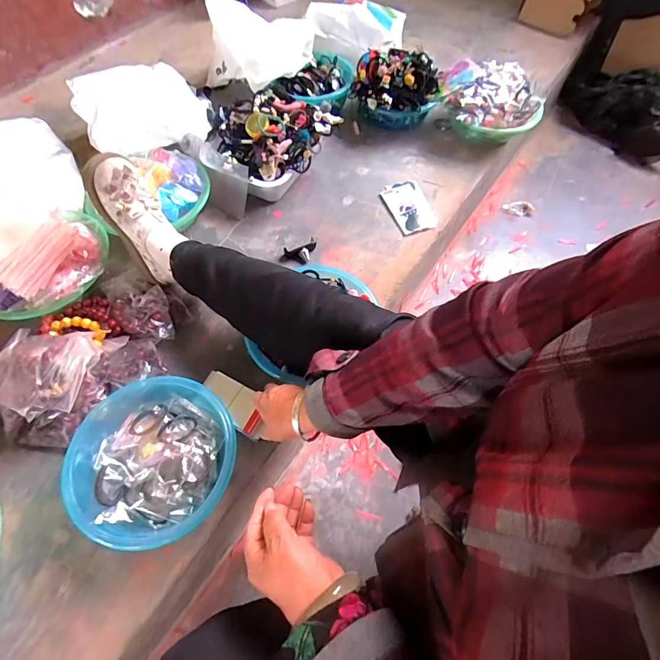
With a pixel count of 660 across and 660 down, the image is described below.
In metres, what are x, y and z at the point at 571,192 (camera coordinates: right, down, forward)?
(0.730, -0.415, 1.149)

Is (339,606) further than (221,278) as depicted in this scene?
No

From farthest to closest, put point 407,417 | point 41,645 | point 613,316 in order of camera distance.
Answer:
point 41,645, point 407,417, point 613,316

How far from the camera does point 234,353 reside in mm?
685

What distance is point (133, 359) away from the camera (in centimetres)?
64.1

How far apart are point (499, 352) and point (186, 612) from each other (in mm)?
692

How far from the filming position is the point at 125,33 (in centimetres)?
120.8

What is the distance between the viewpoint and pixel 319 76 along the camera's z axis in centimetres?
98.8

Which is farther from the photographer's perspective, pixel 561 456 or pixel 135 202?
pixel 135 202

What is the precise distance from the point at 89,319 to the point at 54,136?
0.562 m

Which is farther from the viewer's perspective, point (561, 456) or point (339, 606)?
point (339, 606)

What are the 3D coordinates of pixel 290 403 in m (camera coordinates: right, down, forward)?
(-0.049, 0.090, 0.470)

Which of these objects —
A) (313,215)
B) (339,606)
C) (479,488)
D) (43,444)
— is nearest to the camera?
(479,488)

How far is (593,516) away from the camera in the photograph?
175 mm

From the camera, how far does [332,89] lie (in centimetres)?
98.2

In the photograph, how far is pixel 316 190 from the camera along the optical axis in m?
0.865

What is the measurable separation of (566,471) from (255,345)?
0.471 meters

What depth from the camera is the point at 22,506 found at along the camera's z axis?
0.545 metres

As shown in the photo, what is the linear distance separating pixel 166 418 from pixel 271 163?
53.4cm

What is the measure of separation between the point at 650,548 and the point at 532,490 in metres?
0.065

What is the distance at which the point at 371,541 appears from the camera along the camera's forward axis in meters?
0.713

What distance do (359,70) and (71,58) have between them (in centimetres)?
87.9

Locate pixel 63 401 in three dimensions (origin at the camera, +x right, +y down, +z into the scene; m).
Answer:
(-0.401, 0.108, 0.571)
